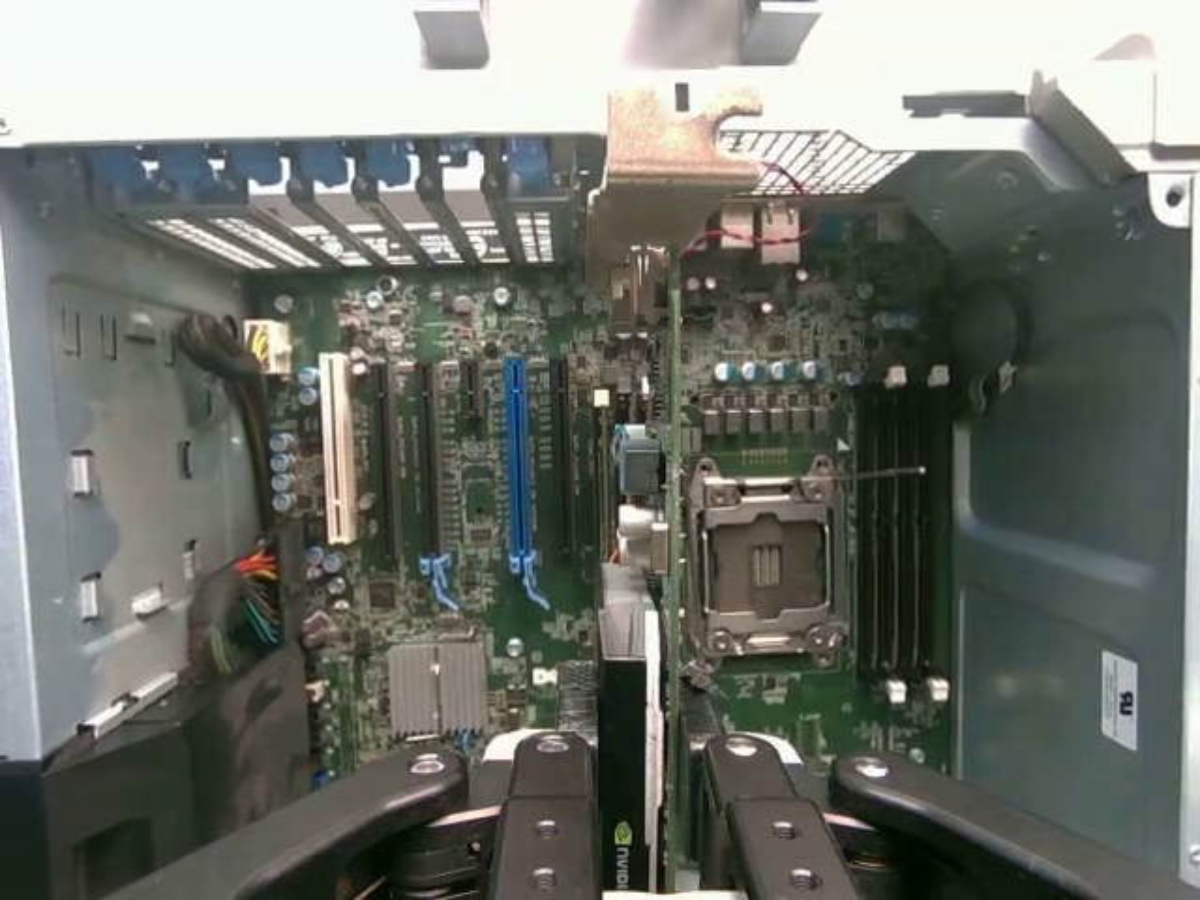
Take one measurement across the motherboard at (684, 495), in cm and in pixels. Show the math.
Actual size ≈ 31.7 cm
Edges: (274, 506), (947, 488)
Size in pixels = √((947 − 274)² + (506 − 488)²) = 673 px
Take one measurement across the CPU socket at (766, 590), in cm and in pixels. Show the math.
Actual size ≈ 8.3 cm
Edges: (766, 479), (766, 653)
Size in pixels = 653 − 479 = 174 px
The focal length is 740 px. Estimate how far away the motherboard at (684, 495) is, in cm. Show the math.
Depth = focal length × actual size ÷ size in pixels = 740 × 31.7 ÷ 673 = 34.9 cm
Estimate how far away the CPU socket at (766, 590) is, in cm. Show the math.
Depth = focal length × actual size ÷ size in pixels = 740 × 8.3 ÷ 174 = 35.3 cm
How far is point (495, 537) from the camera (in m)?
0.348
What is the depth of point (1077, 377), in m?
0.267
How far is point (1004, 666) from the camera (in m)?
0.317
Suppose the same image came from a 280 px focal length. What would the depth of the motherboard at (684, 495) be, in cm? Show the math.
Depth = focal length × actual size ÷ size in pixels = 280 × 31.7 ÷ 673 = 13.2 cm
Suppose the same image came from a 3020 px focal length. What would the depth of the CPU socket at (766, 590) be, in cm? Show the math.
Depth = focal length × actual size ÷ size in pixels = 3020 × 8.3 ÷ 174 = 144.1 cm
